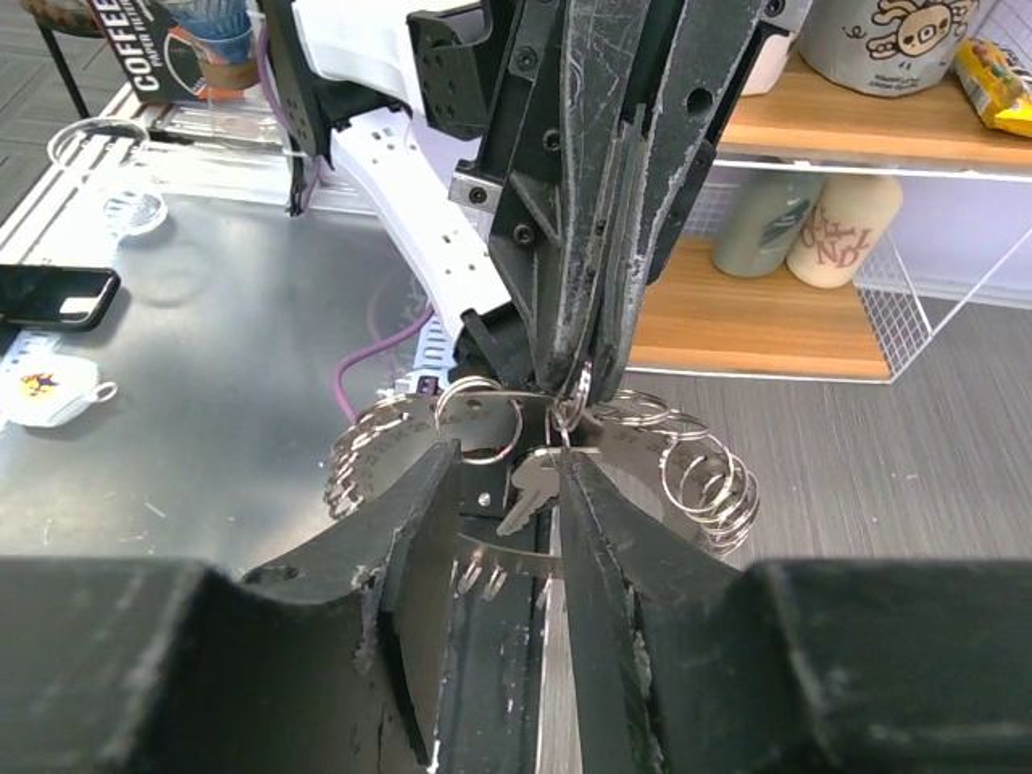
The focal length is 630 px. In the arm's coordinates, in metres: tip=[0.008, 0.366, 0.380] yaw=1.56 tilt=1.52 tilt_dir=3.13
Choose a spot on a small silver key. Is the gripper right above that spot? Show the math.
Small silver key: pixel (534, 486)
Where the gripper would land: (474, 723)
Error right in the image ~ 0.009 m
Error up in the image ~ 0.008 m
Image right, in the arm's axes = (cos(yaw), sin(yaw)) = (cos(1.56), sin(1.56)) = (0.011, 1.000)
Image up, in the arm's axes = (-sin(yaw), cos(yaw)) = (-1.000, 0.011)
Move = error right * image right + error up * image up = 0.009 * (0.011, 1.000) + 0.008 * (-1.000, 0.011) = (-0.008, 0.009) m
Goal = tip + move = (0.008, 0.366) + (-0.008, 0.009) = (0.000, 0.375) m
Distance to move = sqrt((-0.008)**2 + 0.009**2) = 0.012 m
Lined up (within 0.02 m)? 0.012 < 0.02, so yes
